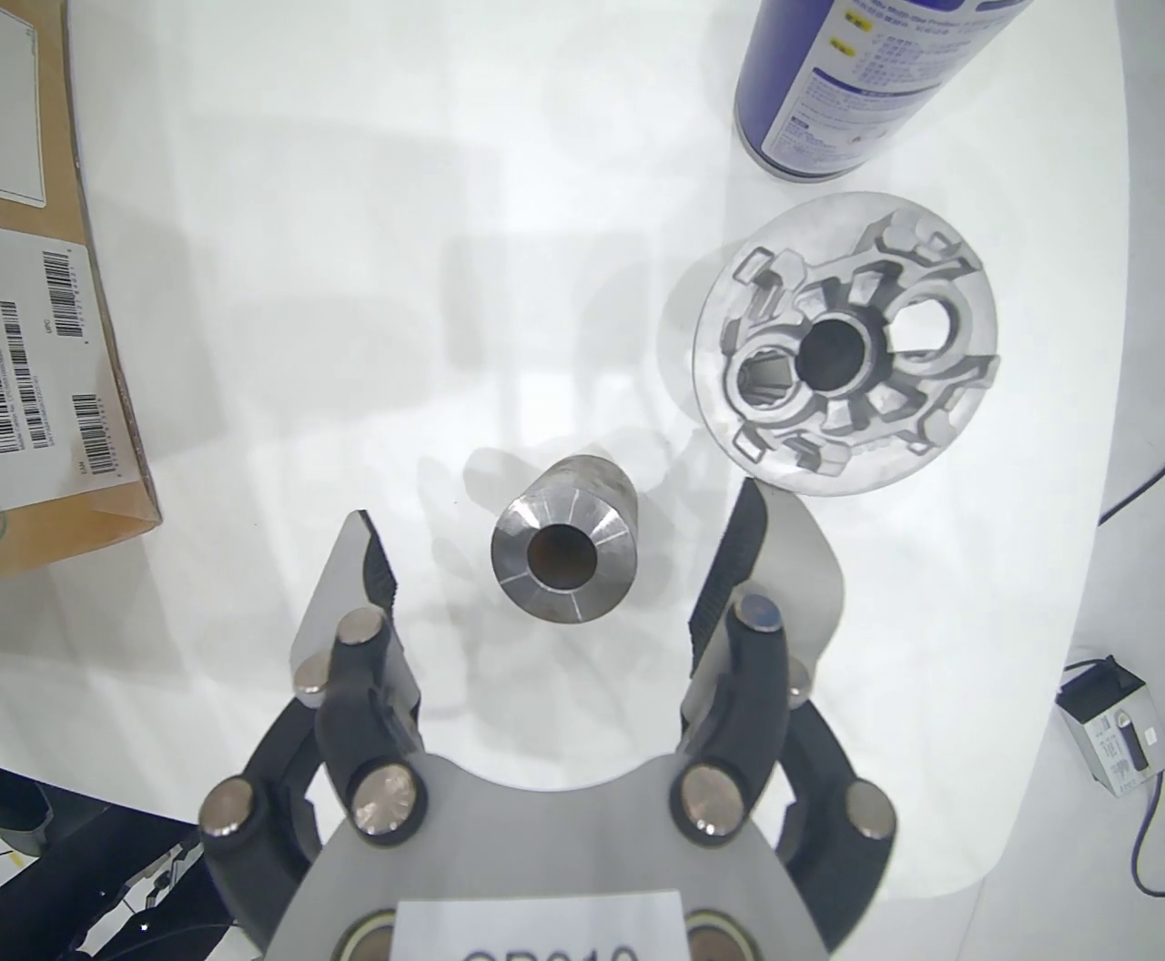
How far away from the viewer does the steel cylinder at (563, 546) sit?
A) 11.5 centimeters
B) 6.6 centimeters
A)
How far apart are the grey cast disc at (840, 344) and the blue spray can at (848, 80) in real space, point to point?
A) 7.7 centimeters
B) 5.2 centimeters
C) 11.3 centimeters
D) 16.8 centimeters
B)
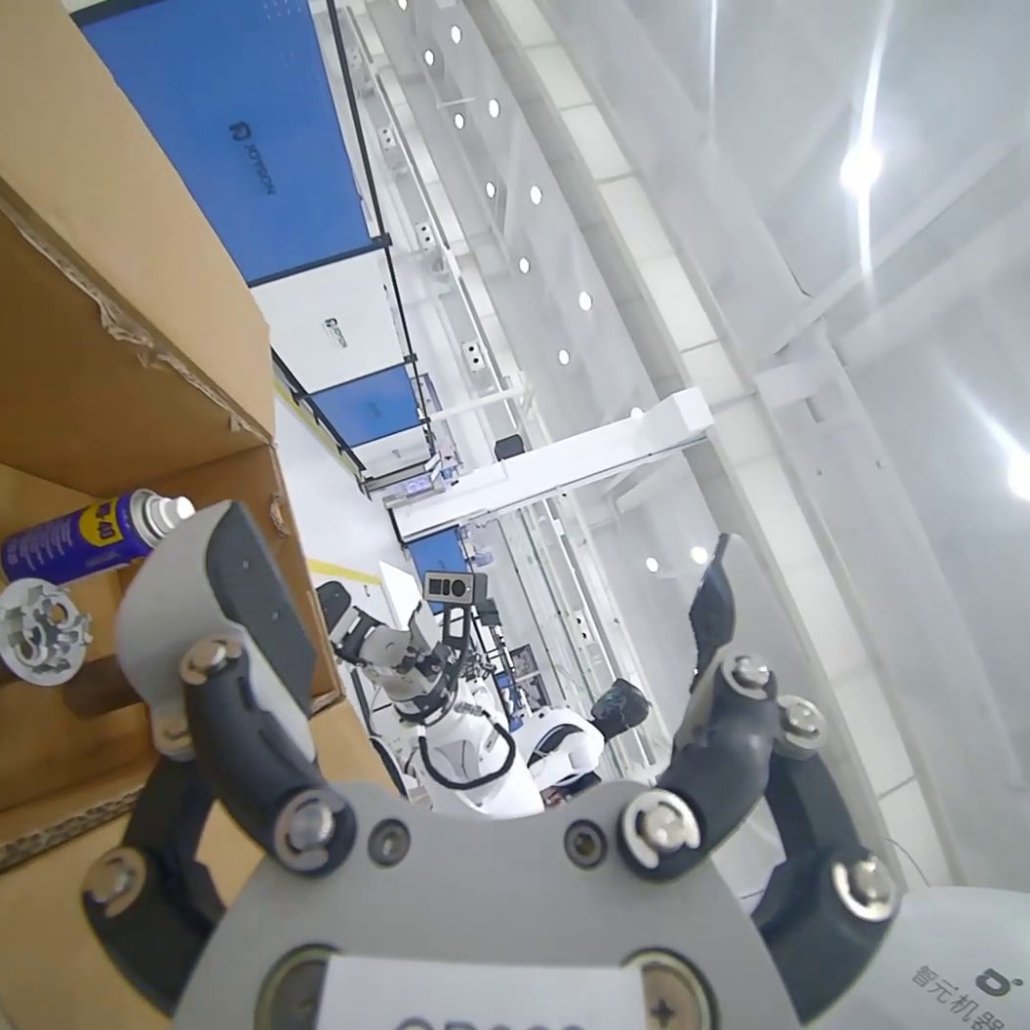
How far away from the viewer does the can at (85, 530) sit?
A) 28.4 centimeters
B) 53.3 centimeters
A)
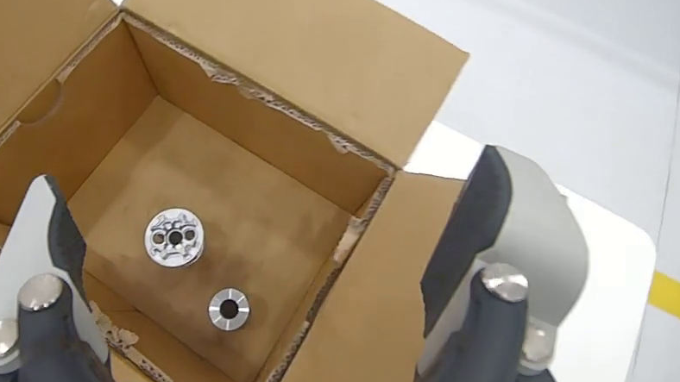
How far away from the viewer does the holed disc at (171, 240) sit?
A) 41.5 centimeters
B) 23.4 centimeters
A)
